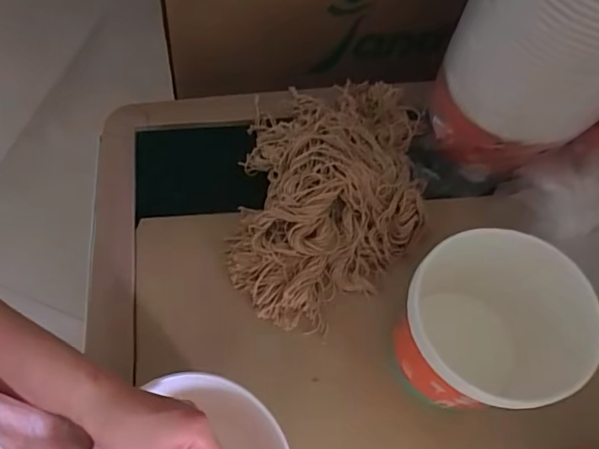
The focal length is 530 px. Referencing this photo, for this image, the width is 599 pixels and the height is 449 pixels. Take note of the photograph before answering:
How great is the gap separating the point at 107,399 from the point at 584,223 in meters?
0.528

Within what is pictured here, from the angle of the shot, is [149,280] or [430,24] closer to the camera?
[149,280]

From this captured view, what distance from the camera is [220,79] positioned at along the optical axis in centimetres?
89.3

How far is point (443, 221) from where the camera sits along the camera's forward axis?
677 millimetres

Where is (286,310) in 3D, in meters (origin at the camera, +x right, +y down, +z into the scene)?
(-0.018, 0.099, 0.606)

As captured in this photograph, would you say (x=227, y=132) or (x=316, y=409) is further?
(x=227, y=132)

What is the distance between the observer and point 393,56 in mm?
883

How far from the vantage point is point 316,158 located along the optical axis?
0.615 metres

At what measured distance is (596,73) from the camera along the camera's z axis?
0.499m

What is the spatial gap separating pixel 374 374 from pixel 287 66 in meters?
0.509

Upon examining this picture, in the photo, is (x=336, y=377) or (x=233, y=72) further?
(x=233, y=72)

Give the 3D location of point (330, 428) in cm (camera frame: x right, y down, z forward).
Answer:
(3.3, 22.7, 58.3)

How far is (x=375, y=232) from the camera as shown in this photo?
636 mm

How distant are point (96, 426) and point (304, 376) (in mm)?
298

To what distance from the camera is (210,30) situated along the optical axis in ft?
2.698

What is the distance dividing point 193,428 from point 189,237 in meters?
0.326

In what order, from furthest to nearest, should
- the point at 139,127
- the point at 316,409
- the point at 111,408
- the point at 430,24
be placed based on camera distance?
the point at 430,24, the point at 139,127, the point at 316,409, the point at 111,408

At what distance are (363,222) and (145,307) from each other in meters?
0.279

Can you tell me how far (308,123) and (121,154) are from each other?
256 mm

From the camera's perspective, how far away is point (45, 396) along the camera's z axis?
0.335 metres

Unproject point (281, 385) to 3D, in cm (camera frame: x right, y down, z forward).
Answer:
(-2.2, 18.4, 59.7)

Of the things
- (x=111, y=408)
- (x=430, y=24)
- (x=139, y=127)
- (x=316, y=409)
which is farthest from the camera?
(x=430, y=24)

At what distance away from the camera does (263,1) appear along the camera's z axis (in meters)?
0.774
